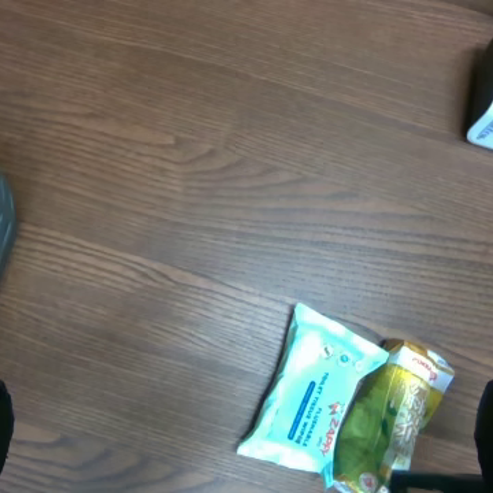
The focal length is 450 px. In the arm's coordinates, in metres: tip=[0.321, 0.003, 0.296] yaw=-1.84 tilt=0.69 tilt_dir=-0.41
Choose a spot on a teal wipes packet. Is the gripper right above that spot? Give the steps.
Teal wipes packet: at (327, 358)
Spot straight below the gripper: (196, 365)
Offset right in the image: about 0.108 m
Offset up in the image: about 0.007 m
Image right, in the arm's axes = (cos(yaw), sin(yaw)) = (cos(-1.84), sin(-1.84)) = (-0.266, -0.964)
Image up, in the arm's axes = (-sin(yaw), cos(yaw)) = (0.964, -0.266)
Move = offset right * image right + offset up * image up = 0.108 * (-0.266, -0.964) + 0.007 * (0.964, -0.266) = (-0.022, -0.106) m
New position = tip + move = (0.321, 0.003) + (-0.022, -0.106) = (0.299, -0.103) m
Length of the move = sqrt((-0.022)^2 + (-0.106)^2) = 0.108 m
Lined up (within 0.02 m)? 0.108 >= 0.02, so no
